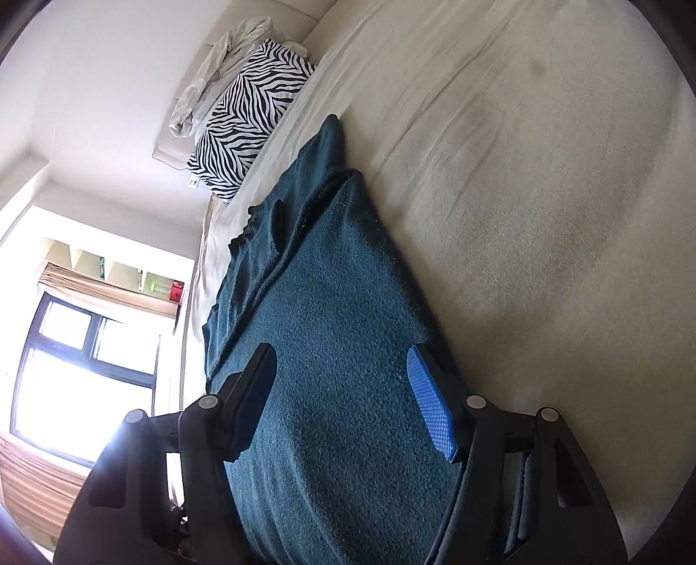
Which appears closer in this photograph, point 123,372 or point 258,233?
point 258,233

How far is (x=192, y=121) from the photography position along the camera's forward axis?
2.910 ft

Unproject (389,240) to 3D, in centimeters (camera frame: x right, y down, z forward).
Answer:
(3.3, -2.7, 18.3)

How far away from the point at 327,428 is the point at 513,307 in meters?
0.152

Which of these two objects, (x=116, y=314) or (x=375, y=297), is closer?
(x=375, y=297)

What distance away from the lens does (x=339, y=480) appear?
0.150 m

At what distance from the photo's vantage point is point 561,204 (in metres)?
0.094

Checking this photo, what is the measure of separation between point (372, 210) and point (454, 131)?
89 millimetres

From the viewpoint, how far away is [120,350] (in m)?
1.981

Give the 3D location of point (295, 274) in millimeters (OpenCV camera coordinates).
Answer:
(-49, -6, 282)

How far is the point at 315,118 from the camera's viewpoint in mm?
410

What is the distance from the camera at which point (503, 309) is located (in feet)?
0.364

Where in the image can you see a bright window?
(78, 369)

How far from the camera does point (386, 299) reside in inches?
6.56

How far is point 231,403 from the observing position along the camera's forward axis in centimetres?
7.6

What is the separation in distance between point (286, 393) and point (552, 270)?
23.5 cm

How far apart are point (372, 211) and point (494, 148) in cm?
10.3

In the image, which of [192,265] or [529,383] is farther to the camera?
[192,265]
